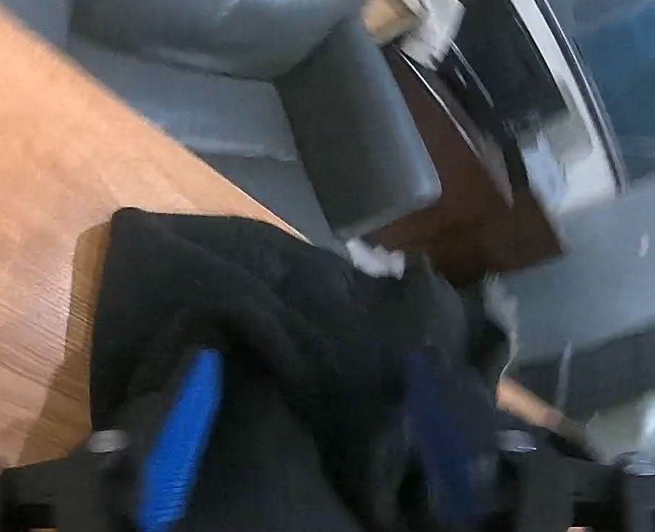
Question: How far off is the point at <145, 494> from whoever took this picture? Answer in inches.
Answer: 2.5 inches.

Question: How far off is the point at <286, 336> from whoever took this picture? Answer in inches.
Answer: 5.4 inches.

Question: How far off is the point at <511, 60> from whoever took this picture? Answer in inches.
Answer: 39.4 inches.

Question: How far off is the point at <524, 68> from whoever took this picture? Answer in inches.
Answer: 39.9 inches.

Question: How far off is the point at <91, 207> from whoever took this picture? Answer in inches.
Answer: 6.0 inches.

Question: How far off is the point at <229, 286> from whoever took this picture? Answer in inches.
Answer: 5.7 inches.

